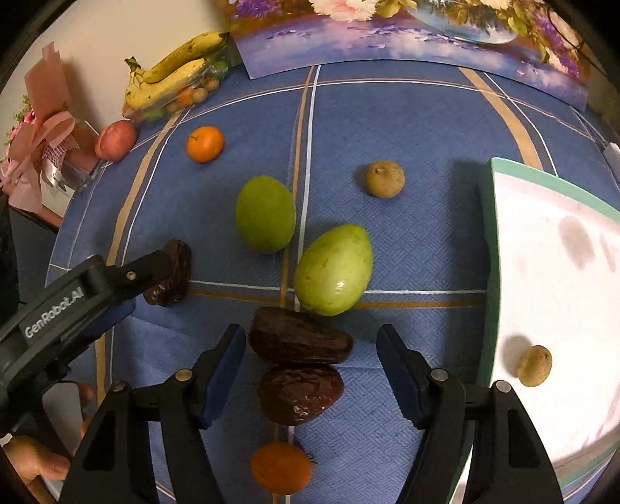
distant one of point [154, 335], the small brown fruit near [385, 178]: Point [154, 335].
depth at point [477, 248]: 12.6 centimetres.
point [434, 386] camera range: 6.4 centimetres.
point [399, 235] observed depth: 14.2 centimetres.
